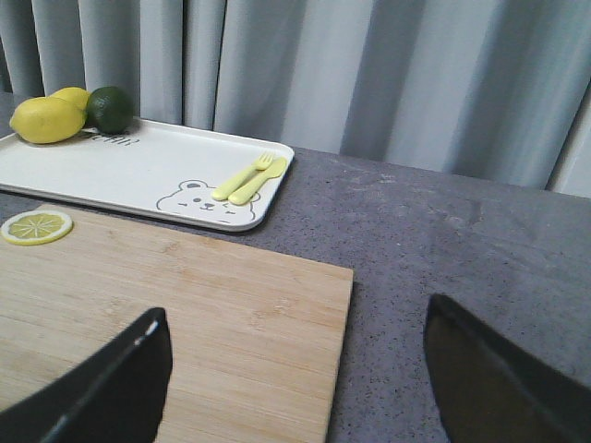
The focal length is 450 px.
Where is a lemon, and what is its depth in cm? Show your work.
Pixel: (42, 119)
Opposite edges: (47, 97), (47, 142)
Apparent span = 142 − 97 = 45 px
Real span ≈ 6.2 cm
Depth = focal length × real span / apparent span = 450 × 6.2 / 45 = 62.0 cm
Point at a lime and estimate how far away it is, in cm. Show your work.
Pixel: (109, 108)
Opposite edges: (110, 86), (110, 133)
Apparent span = 133 − 86 = 47 px
Real span ≈ 6.9 cm
Depth = focal length × real span / apparent span = 450 × 6.9 / 47 = 66.1 cm
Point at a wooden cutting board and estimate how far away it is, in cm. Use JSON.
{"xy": [257, 316], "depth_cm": 36.0}
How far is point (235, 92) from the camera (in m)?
0.75
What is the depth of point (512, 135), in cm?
71.6
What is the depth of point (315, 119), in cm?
76.8
